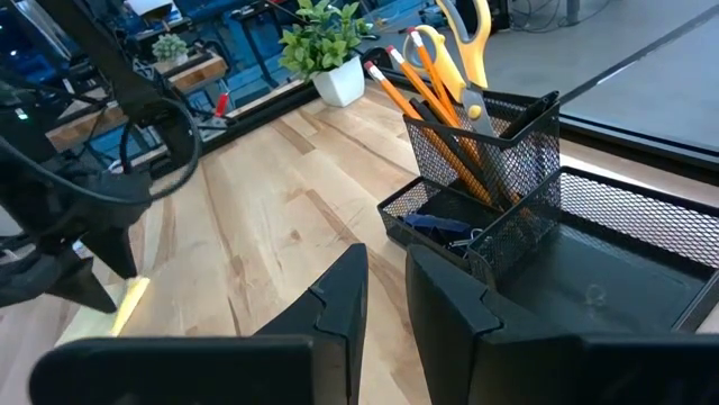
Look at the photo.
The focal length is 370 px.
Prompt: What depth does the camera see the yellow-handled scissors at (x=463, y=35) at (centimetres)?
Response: Its depth is about 28.8 centimetres.

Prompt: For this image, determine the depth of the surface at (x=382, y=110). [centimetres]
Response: The depth is 56.8 centimetres.

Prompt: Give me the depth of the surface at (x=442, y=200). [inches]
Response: That's 13.2 inches.

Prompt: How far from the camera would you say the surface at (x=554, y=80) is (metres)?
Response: Around 2.193 metres.

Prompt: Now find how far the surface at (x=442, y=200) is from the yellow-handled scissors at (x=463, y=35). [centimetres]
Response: Approximately 13.9 centimetres.

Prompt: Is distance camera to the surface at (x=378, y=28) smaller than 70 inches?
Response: Nope

